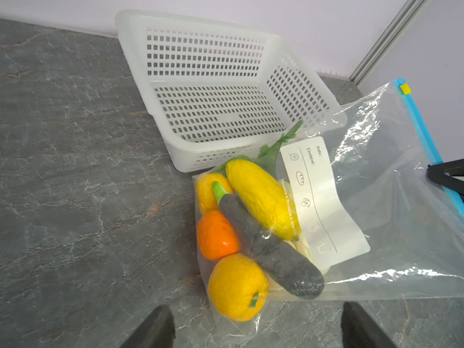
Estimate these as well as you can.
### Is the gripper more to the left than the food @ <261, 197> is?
Yes.

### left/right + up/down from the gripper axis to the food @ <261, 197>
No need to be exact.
Right 1cm and down 4cm.

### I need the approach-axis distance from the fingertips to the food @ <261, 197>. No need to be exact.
About 16cm.

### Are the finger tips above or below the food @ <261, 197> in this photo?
Below.

